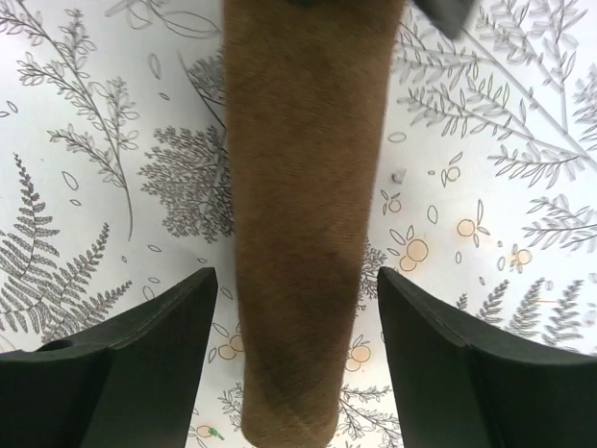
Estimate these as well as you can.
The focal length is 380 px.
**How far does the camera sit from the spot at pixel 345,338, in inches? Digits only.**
5.8

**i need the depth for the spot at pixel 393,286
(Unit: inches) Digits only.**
4.8

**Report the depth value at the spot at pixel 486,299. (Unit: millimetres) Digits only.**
183

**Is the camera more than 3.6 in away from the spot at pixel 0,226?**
Yes

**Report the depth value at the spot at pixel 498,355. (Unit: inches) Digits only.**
2.5

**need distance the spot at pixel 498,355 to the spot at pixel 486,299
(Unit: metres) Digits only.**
0.132

